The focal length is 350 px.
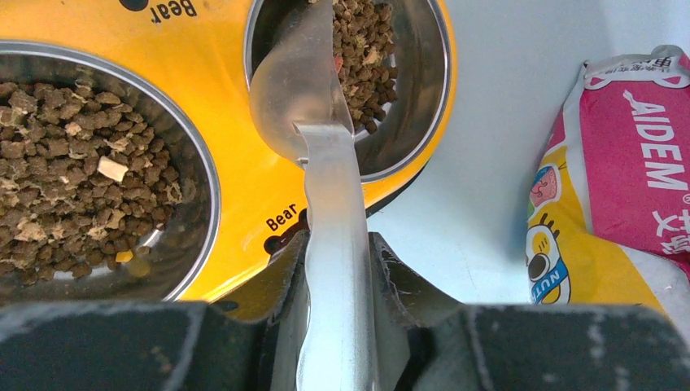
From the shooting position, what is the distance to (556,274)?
0.911ft

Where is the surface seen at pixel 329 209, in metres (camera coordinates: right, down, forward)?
(-0.006, 0.005, 0.126)

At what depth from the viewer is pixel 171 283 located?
18.6 centimetres

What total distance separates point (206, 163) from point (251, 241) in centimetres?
5.1

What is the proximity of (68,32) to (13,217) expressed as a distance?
8.7 centimetres

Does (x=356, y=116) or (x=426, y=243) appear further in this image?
(x=426, y=243)

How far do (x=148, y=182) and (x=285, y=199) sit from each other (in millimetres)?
76

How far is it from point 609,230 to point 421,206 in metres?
0.145

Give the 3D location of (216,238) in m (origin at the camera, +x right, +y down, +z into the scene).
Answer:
(-0.071, 0.023, 0.188)

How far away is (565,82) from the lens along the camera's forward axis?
364 mm

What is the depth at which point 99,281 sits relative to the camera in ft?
0.641

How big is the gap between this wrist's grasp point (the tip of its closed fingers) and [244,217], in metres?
0.070

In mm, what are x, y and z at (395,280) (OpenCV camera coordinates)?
(12, 22, 91)

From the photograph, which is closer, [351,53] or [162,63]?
[162,63]

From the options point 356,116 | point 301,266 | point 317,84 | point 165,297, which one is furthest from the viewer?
point 356,116

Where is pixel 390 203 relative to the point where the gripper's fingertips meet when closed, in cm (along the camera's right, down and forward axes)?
(3.8, -1.2, 14.4)

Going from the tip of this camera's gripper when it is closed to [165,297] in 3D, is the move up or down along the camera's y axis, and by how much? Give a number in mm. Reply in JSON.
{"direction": "down", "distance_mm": 36}

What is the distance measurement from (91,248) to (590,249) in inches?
12.84

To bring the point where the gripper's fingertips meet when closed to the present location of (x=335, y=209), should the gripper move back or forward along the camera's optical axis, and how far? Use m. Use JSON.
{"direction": "back", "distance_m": 0.023}

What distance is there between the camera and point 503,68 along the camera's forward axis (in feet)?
1.052

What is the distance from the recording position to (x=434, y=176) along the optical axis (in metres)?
0.309

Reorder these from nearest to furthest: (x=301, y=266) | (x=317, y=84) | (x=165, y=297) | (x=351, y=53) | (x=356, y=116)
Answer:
(x=301, y=266) → (x=317, y=84) → (x=165, y=297) → (x=351, y=53) → (x=356, y=116)

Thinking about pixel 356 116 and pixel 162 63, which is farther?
pixel 356 116

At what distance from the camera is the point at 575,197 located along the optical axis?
0.294 m

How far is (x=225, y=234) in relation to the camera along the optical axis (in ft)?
0.625

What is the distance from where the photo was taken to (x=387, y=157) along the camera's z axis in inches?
9.40

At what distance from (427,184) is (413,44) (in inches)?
4.71
